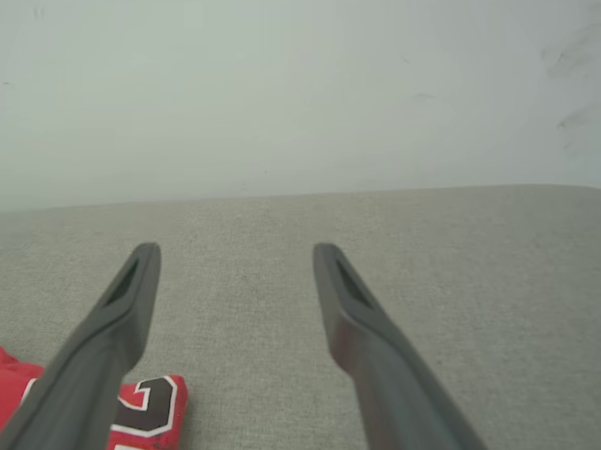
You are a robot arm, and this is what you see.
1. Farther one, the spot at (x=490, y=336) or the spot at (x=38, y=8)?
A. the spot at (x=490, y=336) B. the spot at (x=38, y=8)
B. the spot at (x=38, y=8)
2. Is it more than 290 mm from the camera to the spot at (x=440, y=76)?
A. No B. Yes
B. Yes
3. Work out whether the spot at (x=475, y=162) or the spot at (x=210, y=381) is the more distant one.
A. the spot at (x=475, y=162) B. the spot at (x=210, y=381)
A. the spot at (x=475, y=162)
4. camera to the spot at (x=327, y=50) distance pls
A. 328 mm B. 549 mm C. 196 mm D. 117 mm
B. 549 mm
